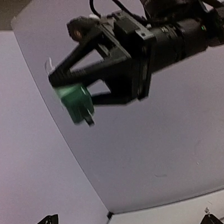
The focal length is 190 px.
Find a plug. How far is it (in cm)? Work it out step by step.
Position in the image: (76, 103)
Endpoints: (67, 109), (90, 95)
Size in pixels = √((90 − 67)² + (109 − 95)²) = 27 px
True size ≈ 2.6 cm
Depth = focal length × true size ÷ size in pixels = 190 × 2.6 ÷ 27 = 18.3 cm
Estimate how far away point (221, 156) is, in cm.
59.9
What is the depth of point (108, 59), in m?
0.165
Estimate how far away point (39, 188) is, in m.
0.549
